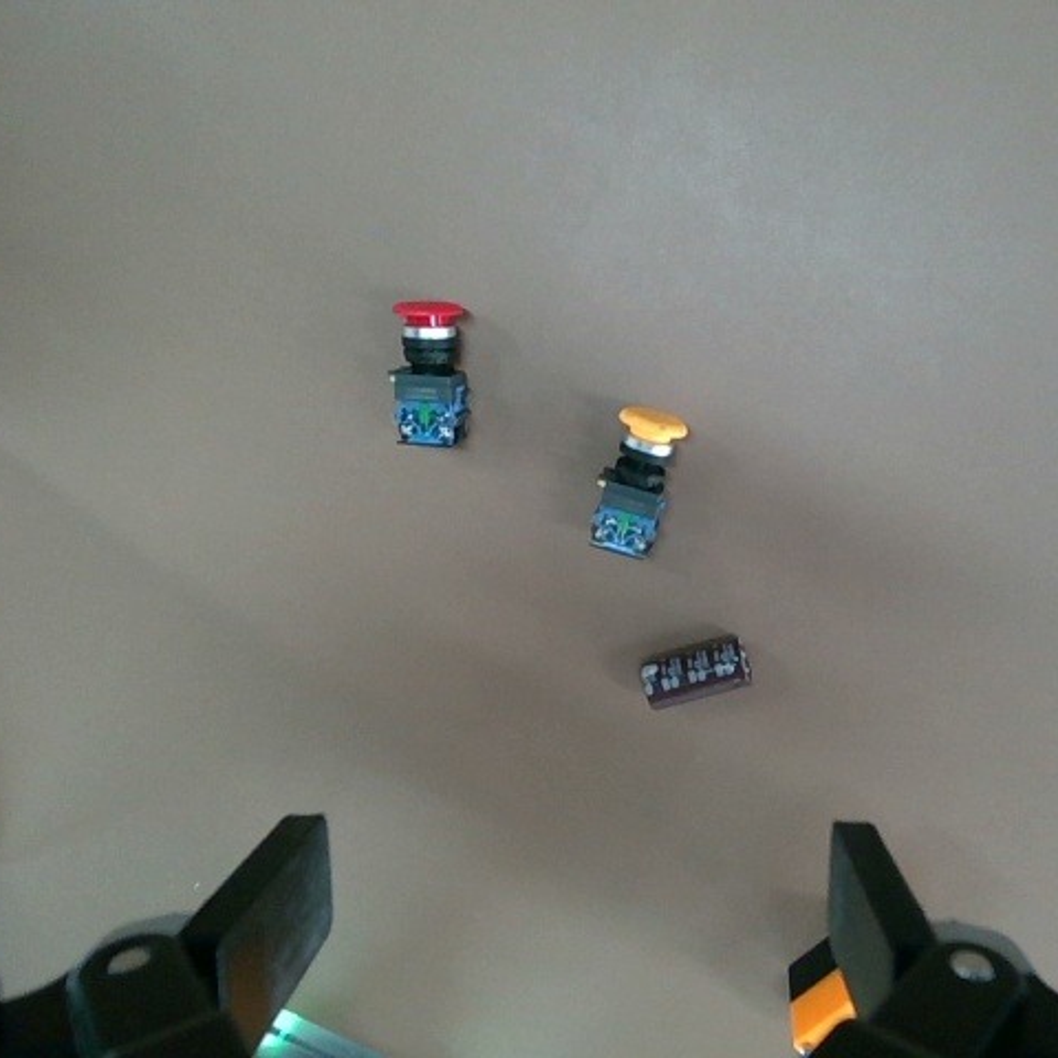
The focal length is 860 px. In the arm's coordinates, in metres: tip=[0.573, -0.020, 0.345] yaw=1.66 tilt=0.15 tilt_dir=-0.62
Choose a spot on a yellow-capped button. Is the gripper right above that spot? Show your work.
Yellow-capped button: at (642, 479)
Going straight down, the gripper lands at: (676, 499)
Error right in the image: about -0.018 m
Error up in the image: about 0.017 m
Image right, in the arm's axes = (cos(yaw), sin(yaw)) = (cos(1.66), sin(1.66)) = (-0.089, 0.996)
Image up, in the arm's axes = (-sin(yaw), cos(yaw)) = (-0.996, -0.089)
Move = error right * image right + error up * image up = -0.018 * (-0.089, 0.996) + 0.017 * (-0.996, -0.089) = (-0.015, -0.019) m
Goal = tip + move = (0.573, -0.020) + (-0.015, -0.019) = (0.558, -0.039) m
Distance to move = sqrt((-0.015)^2 + (-0.019)^2) = 0.024 m
Lined up (within 0.02 m)? 0.024 >= 0.02, so no
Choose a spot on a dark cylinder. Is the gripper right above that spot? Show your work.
Dark cylinder: at (697, 671)
Going straight down, the gripper lands at: (676, 499)
Error right in the image: about 0.013 m
Error up in the image: about -0.100 m
Image right, in the arm's axes = (cos(yaw), sin(yaw)) = (cos(1.66), sin(1.66)) = (-0.089, 0.996)
Image up, in the arm's axes = (-sin(yaw), cos(yaw)) = (-0.996, -0.089)
Move = error right * image right + error up * image up = 0.013 * (-0.089, 0.996) + (-0.100) * (-0.996, -0.089) = (0.098, 0.022) m
Goal = tip + move = (0.573, -0.020) + (0.098, 0.022) = (0.671, 0.002) m
Distance to move = sqrt(0.098^2 + 0.022^2) = 0.100 m
Lined up (within 0.02 m)? 0.100 >= 0.02, so no
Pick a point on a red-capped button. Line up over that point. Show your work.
Red-capped button: at (428, 373)
Going straight down, the gripper lands at: (676, 499)
Error right in the image: about -0.135 m
Error up in the image: about 0.076 m
Image right, in the arm's axes = (cos(yaw), sin(yaw)) = (cos(1.66), sin(1.66)) = (-0.089, 0.996)
Image up, in the arm's axes = (-sin(yaw), cos(yaw)) = (-0.996, -0.089)
Move = error right * image right + error up * image up = -0.135 * (-0.089, 0.996) + 0.076 * (-0.996, -0.089) = (-0.064, -0.141) m
Goal = tip + move = (0.573, -0.020) + (-0.064, -0.141) = (0.509, -0.161) m
Distance to move = sqrt((-0.064)^2 + (-0.141)^2) = 0.155 m
Lined up before the move (within 0.02 m)? 0.155 >= 0.02, so no
